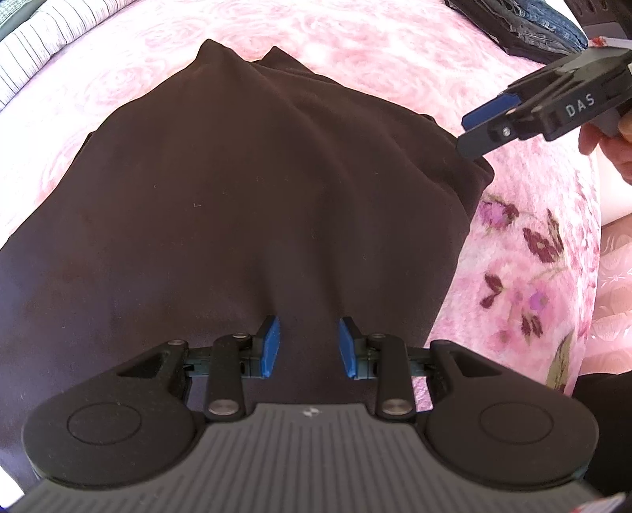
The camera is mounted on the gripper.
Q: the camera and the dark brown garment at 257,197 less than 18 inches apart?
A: Yes
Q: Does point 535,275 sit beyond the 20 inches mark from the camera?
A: No
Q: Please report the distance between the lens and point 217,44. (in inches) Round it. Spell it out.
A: Nine inches
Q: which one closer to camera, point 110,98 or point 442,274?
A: Point 442,274
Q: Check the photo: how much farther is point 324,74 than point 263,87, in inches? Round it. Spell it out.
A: Two inches
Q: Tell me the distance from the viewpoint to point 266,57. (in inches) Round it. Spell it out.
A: Ten inches
